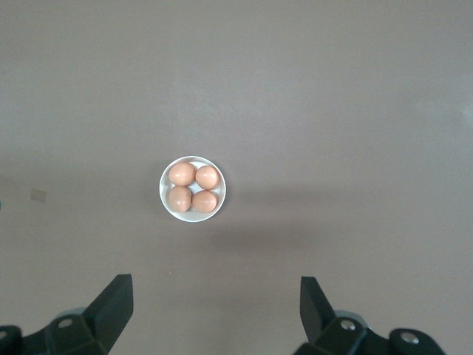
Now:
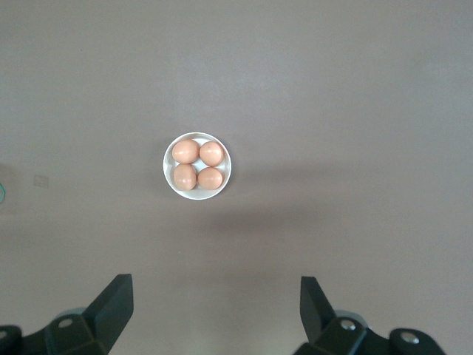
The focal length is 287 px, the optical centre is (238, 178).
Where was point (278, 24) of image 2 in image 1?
[278, 58]
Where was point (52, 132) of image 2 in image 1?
[53, 148]
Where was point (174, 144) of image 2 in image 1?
[171, 166]
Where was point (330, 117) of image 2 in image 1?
[324, 147]
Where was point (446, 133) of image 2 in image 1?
[435, 168]
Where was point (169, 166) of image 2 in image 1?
[165, 187]
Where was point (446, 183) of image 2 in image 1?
[435, 217]
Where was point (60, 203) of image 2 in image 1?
[55, 217]
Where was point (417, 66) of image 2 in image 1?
[408, 104]
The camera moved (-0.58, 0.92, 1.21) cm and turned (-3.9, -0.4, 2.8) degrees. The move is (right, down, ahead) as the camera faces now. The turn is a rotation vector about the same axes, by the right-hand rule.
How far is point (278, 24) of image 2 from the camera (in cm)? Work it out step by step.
In image 1: (278, 58)
Lens distortion: small
With the camera's turn undone = (278, 58) rotated by (3.9, 0.4, -2.8) degrees = (275, 32)
Parallax in y = 32 − 24 = 8 px, too small to triangulate
Depth ≈ 49.9 cm
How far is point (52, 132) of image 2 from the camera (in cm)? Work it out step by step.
In image 1: (53, 148)
Lens distortion: small
With the camera's turn undone = (53, 148) rotated by (3.9, 0.4, -2.8) degrees = (53, 137)
Parallax in y = 137 − 132 = 5 px, too small to triangulate
Depth ≈ 53.7 cm
